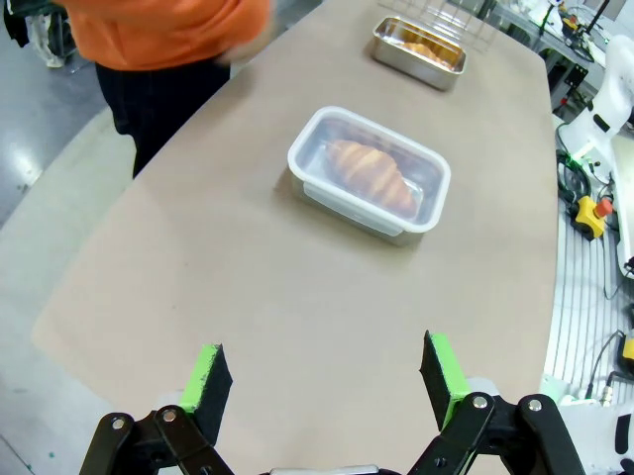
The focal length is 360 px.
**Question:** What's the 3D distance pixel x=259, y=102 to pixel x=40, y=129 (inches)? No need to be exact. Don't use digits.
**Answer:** Sixty-five inches

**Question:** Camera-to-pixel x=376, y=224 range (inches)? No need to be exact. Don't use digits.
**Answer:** Seventeen inches

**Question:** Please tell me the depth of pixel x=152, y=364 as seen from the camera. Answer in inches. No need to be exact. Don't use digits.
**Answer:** Thirteen inches

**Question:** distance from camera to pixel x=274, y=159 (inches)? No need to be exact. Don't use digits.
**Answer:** Eighteen inches

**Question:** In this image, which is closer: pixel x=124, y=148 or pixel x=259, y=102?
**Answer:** Pixel x=259, y=102

